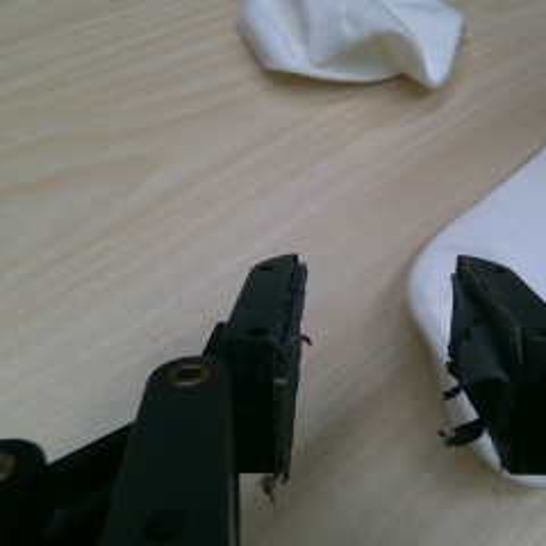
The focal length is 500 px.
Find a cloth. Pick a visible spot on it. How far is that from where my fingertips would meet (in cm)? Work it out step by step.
Where the fingertips would meet: at (378, 306), depth: about 11.4 cm
Cloth: at (342, 39), depth: about 19.0 cm
Ahead = object depth - fingertip depth = 19.0 - 11.4 = 7.6 cm
Right of the fingertips: about -0.8 cm
Down from the fingertips: about -9.8 cm
Distance = sqrt(ahead^2 + right^2 + down^2) = sqrt(7.6^2 + (-0.8)^2 + (-9.8)^2) = 12.4 cm
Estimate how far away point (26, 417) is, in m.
0.12
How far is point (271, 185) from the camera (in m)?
0.17
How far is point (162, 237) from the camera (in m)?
0.15
